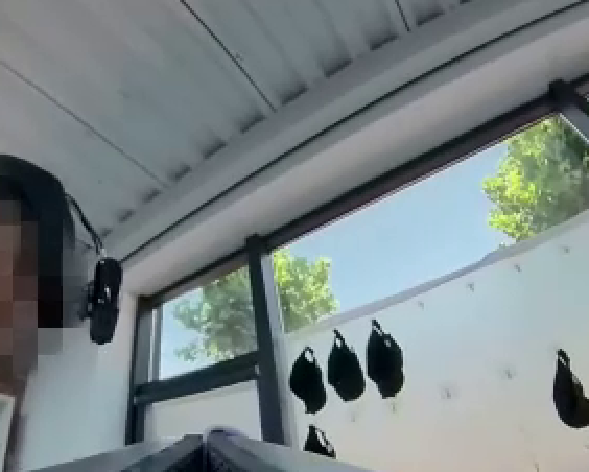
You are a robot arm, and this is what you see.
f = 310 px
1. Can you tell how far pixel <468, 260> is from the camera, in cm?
~121.3 cm
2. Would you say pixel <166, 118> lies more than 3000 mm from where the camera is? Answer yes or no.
No
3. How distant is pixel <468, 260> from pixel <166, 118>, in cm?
~144.3 cm
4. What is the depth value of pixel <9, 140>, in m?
~1.180 m
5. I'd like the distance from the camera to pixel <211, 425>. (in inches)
~49.7 in
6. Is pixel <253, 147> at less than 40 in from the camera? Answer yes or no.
No
